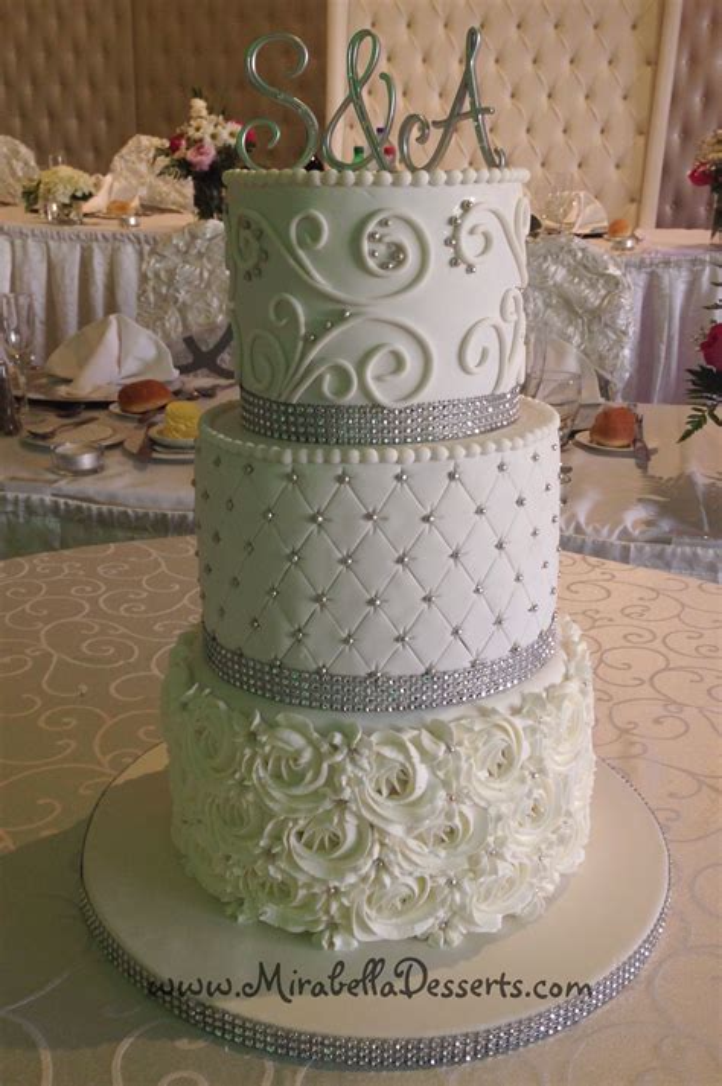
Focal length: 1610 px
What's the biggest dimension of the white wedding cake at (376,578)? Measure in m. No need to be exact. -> 0.53 metres
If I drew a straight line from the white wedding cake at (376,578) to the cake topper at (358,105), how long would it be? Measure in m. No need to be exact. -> 0.32 metres
